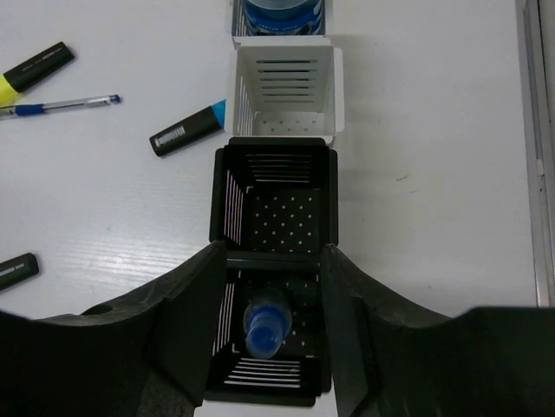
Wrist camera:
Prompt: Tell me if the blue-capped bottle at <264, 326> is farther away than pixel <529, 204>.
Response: No

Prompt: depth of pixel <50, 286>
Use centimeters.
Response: 33.1cm

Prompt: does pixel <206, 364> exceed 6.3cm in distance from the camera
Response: Yes

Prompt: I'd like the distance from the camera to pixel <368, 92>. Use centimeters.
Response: 36.4cm

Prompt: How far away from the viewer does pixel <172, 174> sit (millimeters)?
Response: 353mm

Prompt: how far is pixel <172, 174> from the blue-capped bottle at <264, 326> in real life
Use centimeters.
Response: 19.4cm

